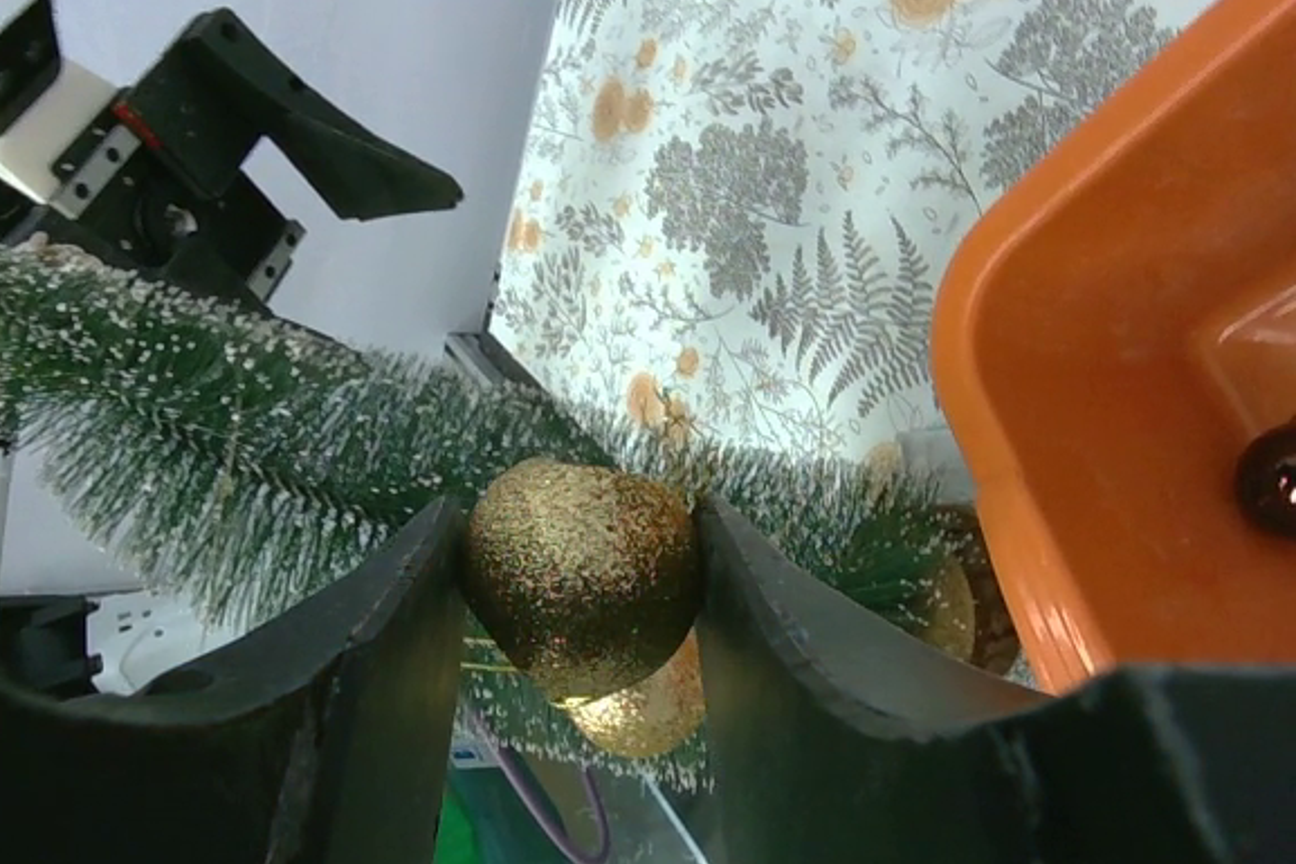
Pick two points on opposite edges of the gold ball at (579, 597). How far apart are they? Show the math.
Actual span ≈ 3.5 cm
Edges: (567, 696), (597, 466)
Apparent span = √((597 - 567)² + (696 - 466)²) = 232 px
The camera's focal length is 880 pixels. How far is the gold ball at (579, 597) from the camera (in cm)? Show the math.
Depth = focal length × actual span / apparent span = 880 × 3.5 / 232 = 13.3 cm
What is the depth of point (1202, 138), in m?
0.23
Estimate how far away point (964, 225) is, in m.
0.39
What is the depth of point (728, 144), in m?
0.53
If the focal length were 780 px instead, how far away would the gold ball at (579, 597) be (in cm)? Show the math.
Depth = focal length × actual span / apparent span = 780 × 3.5 / 232 = 11.8 cm
